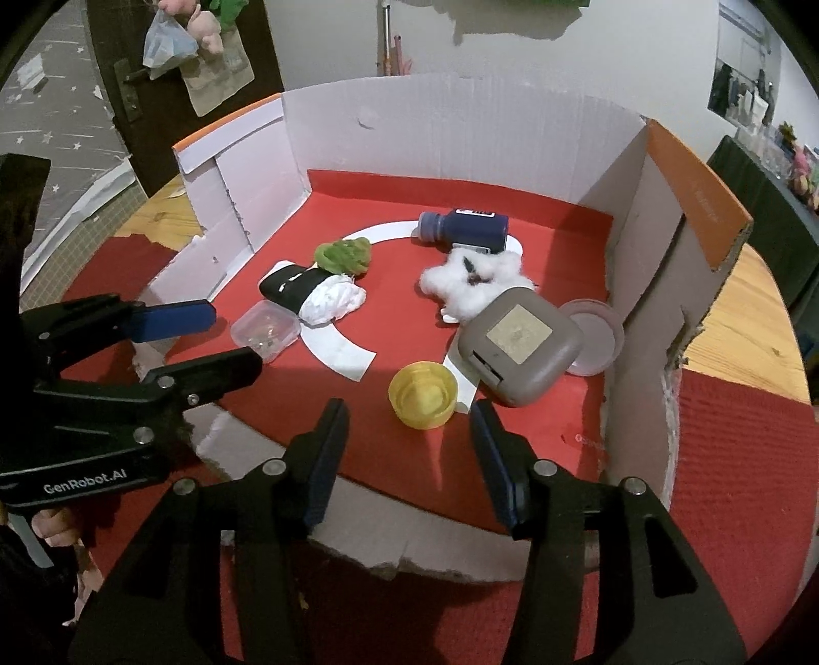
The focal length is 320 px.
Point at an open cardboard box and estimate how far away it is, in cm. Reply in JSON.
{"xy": [460, 128], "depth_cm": 18.5}
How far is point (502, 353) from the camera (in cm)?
13.3
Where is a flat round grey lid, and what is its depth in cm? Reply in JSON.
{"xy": [596, 335], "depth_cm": 14.4}
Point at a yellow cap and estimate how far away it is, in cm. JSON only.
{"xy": [422, 394], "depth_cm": 14.1}
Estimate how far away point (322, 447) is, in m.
0.085
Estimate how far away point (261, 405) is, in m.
0.149
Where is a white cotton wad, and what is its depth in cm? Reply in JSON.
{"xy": [473, 287], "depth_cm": 16.5}
